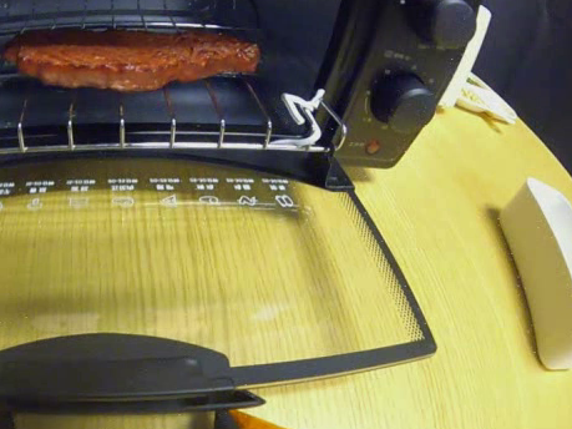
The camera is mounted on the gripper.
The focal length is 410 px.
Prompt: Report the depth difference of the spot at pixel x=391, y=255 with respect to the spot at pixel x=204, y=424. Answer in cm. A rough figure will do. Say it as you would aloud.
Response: ten centimetres

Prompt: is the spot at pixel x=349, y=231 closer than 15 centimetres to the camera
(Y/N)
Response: N

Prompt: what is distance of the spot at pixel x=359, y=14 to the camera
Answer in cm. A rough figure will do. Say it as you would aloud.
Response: seventeen centimetres

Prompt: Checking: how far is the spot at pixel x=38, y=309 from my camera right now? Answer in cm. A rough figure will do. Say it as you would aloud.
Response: fifteen centimetres

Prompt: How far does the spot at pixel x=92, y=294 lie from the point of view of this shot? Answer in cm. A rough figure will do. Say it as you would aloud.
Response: sixteen centimetres

